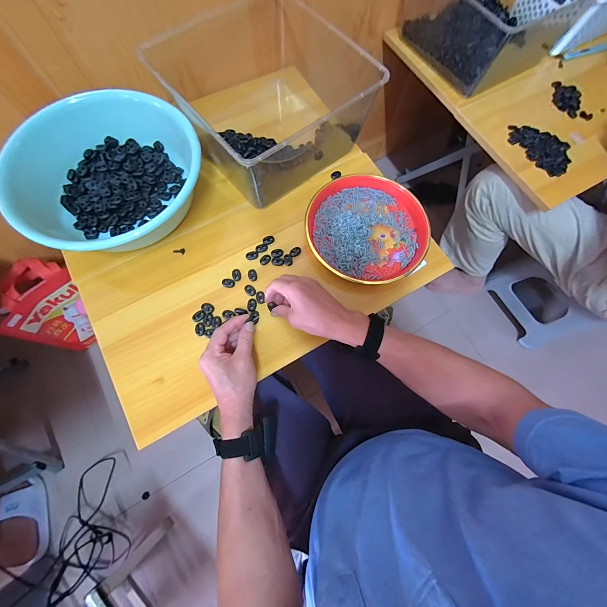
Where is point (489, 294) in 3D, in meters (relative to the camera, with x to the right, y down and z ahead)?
(0.640, -0.032, 0.961)

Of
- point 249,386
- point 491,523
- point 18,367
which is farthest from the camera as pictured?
point 18,367

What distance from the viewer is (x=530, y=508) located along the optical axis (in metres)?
0.22

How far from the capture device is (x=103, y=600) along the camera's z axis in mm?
475

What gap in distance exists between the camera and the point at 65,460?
0.79 m

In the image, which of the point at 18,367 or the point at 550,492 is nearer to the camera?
the point at 550,492

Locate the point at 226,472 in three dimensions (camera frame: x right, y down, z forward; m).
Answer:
(-0.093, 0.206, 0.339)

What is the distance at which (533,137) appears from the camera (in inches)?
22.79

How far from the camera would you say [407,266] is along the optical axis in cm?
49.7

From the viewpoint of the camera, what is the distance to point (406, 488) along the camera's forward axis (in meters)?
0.30

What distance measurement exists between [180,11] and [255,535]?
2.491ft

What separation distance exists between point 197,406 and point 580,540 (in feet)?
1.39

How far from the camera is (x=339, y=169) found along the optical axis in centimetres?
56.8

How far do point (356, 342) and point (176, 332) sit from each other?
28.3 cm

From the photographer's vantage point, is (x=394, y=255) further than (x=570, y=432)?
Yes

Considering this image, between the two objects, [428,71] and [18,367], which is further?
[18,367]

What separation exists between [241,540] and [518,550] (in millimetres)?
257

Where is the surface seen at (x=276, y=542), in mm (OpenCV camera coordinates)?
(-31, 270, 315)

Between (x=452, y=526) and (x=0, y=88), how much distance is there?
2.606 feet

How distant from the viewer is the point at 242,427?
0.36 m

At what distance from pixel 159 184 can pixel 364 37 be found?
0.58m

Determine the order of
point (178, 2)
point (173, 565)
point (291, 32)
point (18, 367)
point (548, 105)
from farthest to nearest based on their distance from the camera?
point (18, 367), point (173, 565), point (548, 105), point (291, 32), point (178, 2)

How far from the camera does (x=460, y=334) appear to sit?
0.97 meters
